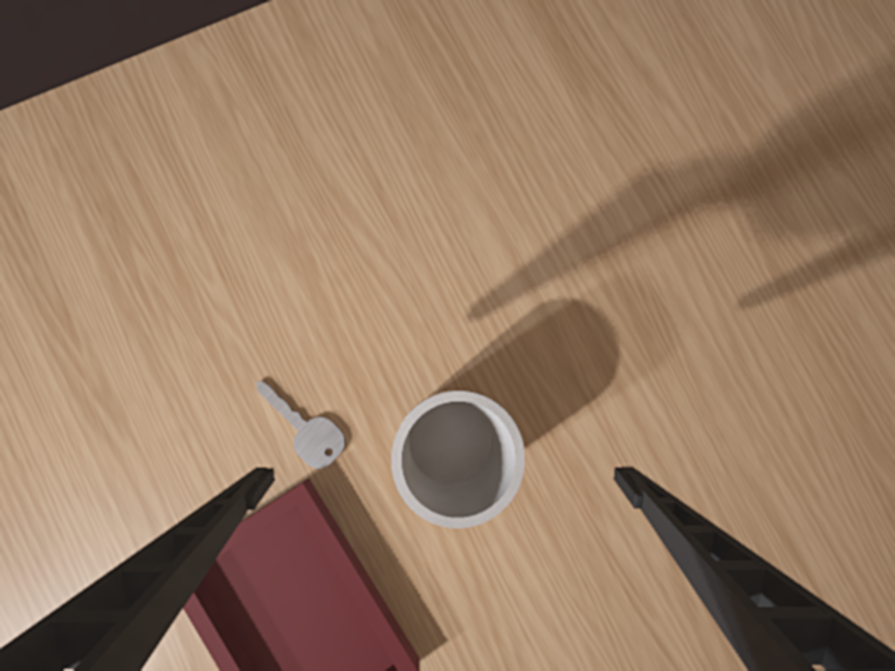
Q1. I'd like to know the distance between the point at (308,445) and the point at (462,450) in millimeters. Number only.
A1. 72

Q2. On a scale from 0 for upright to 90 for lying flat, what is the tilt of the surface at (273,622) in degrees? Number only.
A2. 90

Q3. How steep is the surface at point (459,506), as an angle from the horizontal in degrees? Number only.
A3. 89

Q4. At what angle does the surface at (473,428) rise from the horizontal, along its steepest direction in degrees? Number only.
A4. 0

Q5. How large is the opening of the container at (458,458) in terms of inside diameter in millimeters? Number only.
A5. 43

